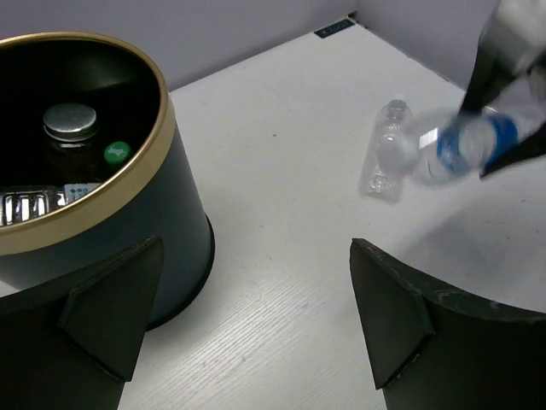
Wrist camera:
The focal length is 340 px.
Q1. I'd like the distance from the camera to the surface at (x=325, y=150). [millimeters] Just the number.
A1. 590

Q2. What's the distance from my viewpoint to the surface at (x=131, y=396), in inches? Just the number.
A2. 15.3

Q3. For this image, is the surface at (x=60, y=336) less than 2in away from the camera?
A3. No

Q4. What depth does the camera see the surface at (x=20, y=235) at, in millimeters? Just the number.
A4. 215

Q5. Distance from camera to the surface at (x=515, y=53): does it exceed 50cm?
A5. No

